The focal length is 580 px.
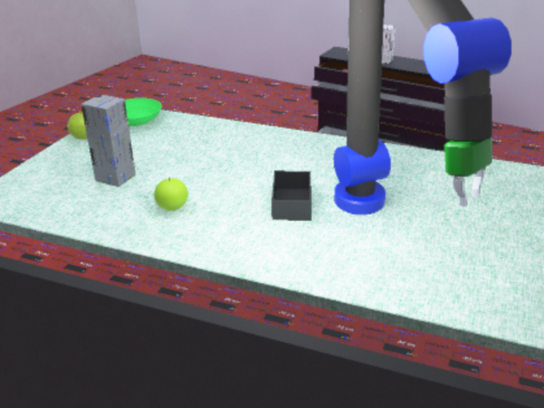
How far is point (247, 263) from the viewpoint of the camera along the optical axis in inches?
46.92

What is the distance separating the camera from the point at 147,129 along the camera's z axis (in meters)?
1.739

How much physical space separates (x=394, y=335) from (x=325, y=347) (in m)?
1.378

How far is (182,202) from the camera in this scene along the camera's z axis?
4.382ft

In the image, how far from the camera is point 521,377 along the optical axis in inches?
70.93

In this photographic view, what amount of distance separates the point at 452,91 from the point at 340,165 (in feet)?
1.434

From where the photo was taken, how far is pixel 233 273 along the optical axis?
116.5cm

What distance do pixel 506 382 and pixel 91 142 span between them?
1387 millimetres

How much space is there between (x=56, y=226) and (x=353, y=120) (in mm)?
695

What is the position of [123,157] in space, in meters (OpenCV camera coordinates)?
(-0.363, -0.114, 1.444)

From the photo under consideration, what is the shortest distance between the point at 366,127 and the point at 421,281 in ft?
1.118

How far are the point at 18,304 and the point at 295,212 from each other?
0.638 meters

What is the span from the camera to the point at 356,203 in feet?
4.303

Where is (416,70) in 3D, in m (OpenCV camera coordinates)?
(0.690, -0.637, 2.740)

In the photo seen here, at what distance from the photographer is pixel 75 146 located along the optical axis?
65.04 inches

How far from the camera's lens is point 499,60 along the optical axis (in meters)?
0.881

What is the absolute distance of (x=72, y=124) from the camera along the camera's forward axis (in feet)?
5.383

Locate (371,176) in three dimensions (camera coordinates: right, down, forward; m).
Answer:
(0.223, -0.062, 1.294)
